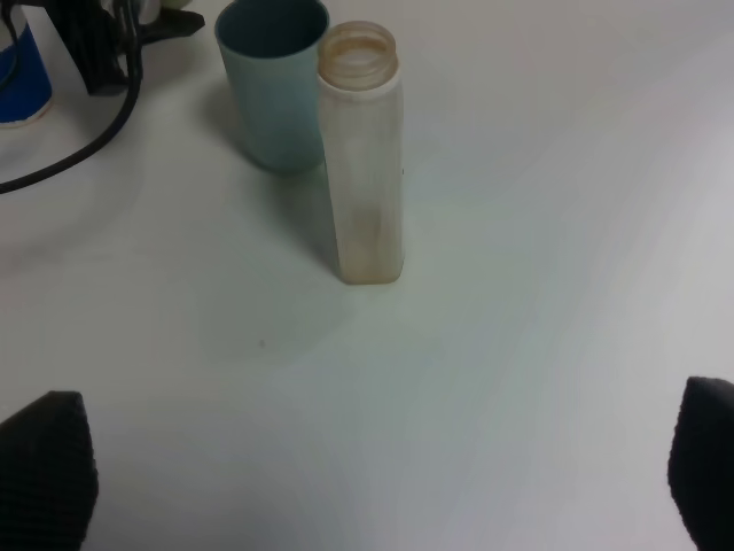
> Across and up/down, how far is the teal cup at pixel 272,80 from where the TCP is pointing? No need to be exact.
Left by 5 centimetres, up by 2 centimetres.
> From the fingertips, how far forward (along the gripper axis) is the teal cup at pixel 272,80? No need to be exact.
Around 32 centimetres.
